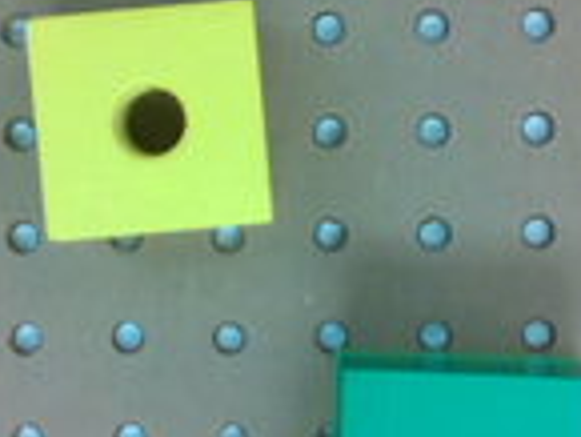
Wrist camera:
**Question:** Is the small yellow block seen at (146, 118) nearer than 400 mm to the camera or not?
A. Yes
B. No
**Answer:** A. Yes

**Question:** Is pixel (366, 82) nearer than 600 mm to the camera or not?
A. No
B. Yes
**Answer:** B. Yes

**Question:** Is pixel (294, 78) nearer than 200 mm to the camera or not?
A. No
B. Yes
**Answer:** A. No

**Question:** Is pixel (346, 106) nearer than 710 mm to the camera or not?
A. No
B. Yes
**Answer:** B. Yes

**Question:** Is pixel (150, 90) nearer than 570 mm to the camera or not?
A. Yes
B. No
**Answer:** A. Yes

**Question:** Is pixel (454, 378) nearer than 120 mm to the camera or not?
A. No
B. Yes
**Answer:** A. No

